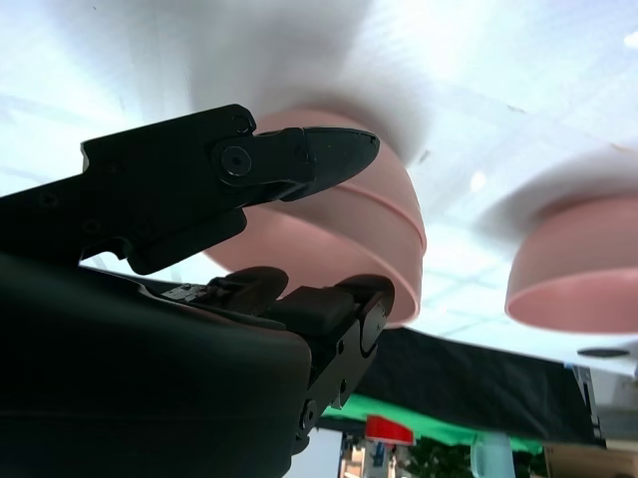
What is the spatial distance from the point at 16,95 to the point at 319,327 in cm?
22.6

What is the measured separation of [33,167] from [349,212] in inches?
10.90

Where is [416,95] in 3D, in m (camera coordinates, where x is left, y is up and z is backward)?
(-0.044, 0.068, -0.181)

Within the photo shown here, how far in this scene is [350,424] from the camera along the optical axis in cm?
110.1

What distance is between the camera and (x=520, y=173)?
0.222 meters

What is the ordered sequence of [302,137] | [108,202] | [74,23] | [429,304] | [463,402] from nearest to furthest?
1. [108,202]
2. [302,137]
3. [74,23]
4. [429,304]
5. [463,402]

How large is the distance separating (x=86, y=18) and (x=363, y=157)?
0.140m

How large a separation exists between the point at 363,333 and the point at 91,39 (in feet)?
0.577

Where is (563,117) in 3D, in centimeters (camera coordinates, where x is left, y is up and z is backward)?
(-11.3, 5.9, -18.2)

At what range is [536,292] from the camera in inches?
10.98

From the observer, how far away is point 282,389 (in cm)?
8.1

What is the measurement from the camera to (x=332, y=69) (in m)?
0.175

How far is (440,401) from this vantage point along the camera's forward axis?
740 mm

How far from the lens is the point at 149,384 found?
0.061 m

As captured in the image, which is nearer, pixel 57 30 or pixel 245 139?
pixel 245 139

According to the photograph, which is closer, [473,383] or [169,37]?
[169,37]

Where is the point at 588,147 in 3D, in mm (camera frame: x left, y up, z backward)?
(-135, 48, -197)

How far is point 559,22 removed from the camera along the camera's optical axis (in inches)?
5.60

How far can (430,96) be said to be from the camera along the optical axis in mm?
181

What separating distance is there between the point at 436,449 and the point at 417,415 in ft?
9.622

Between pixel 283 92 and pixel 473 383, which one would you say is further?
pixel 473 383

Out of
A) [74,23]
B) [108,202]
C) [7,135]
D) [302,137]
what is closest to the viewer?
[108,202]

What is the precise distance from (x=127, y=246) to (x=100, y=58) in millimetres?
151
